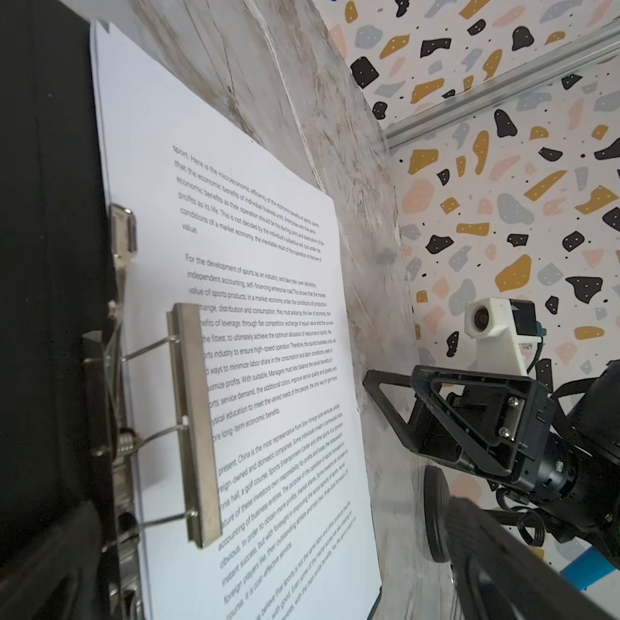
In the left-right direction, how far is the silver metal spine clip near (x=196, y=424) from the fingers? 0.9 inches to the left.
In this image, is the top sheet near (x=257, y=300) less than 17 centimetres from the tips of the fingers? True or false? True.
